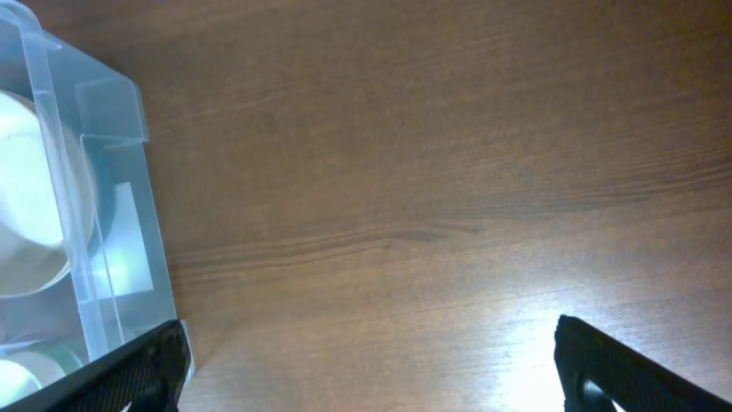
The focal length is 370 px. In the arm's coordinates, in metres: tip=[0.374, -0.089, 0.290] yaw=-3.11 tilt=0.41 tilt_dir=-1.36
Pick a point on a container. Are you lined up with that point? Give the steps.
Container: at (89, 298)
Spot straight below the gripper: (386, 229)
Offset right in the picture ≈ -0.225 m
Offset up in the picture ≈ -0.043 m
Picture right, in the arm's axes = (cos(yaw), sin(yaw)) = (cos(-3.11), sin(-3.11)) = (-1.000, -0.032)
Picture up, in the arm's axes = (-sin(yaw), cos(yaw)) = (0.032, -1.000)
Move = offset right × picture right + offset up × picture up = -0.225 × (-1.000, -0.032) + (-0.043) × (0.032, -1.000) = (0.224, 0.050) m
Goal = tip + move = (0.374, -0.089) + (0.224, 0.050) = (0.598, -0.039) m
Length of the move = √(0.224² + 0.050²) = 0.230 m
Lined up (within 0.02 m)? 0.230 ≥ 0.02, so no
